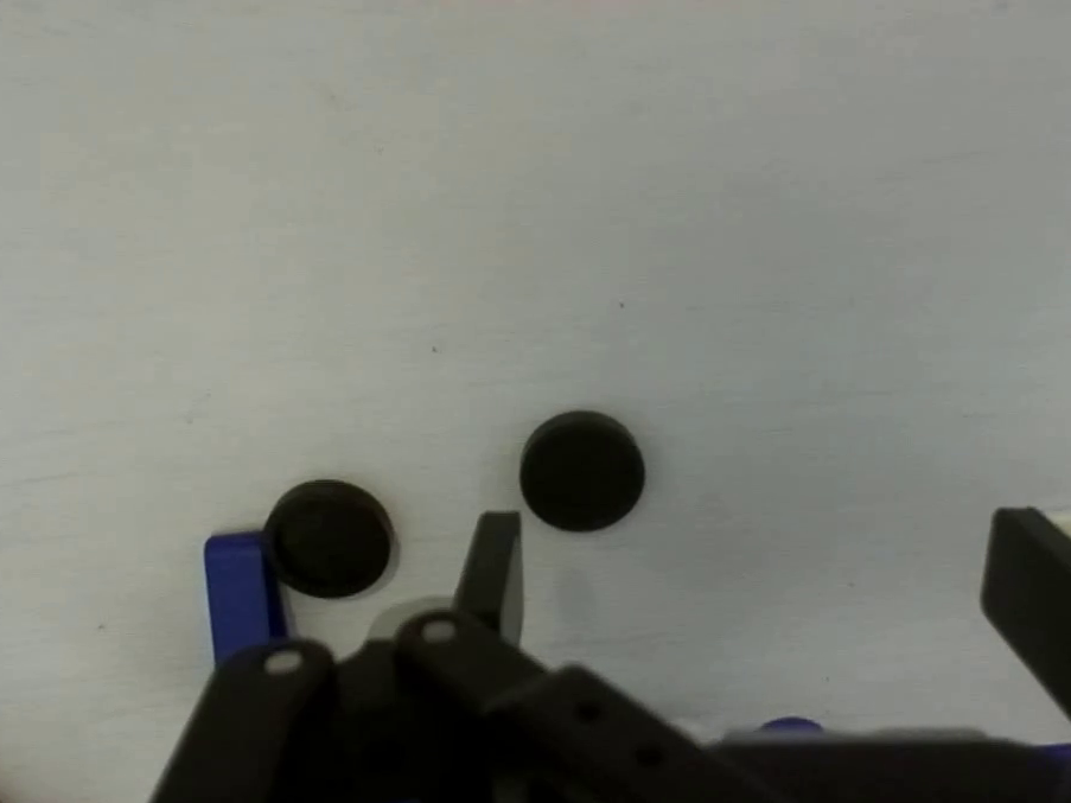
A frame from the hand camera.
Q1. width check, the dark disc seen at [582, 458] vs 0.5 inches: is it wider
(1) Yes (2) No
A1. 1

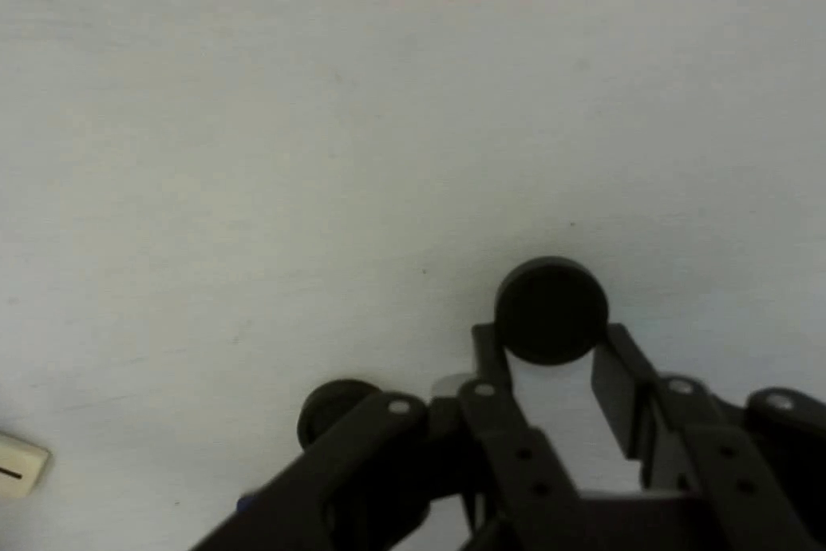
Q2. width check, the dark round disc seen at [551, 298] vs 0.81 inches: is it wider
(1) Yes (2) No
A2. 1

